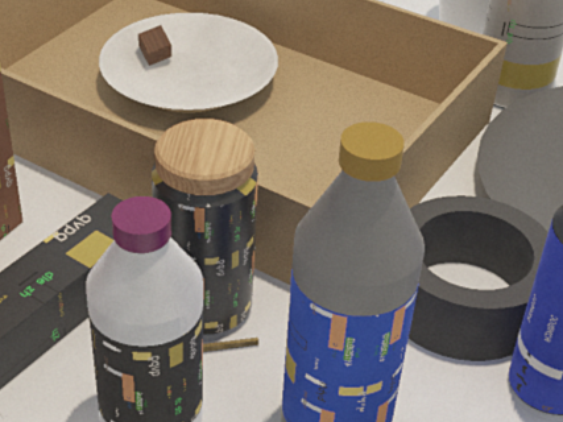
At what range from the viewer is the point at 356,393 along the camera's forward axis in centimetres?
57.5

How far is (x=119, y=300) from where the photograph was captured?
544 millimetres

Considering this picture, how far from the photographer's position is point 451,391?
66.6cm

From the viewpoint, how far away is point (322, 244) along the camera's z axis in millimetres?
525

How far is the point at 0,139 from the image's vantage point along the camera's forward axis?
70.8cm

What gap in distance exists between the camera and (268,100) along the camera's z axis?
0.895 meters

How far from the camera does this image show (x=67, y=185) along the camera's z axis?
0.802 meters

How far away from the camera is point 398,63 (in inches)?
35.57

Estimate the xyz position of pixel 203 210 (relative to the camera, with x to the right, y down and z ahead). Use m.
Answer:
(-0.045, 0.000, 0.616)

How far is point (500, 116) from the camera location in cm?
86.3
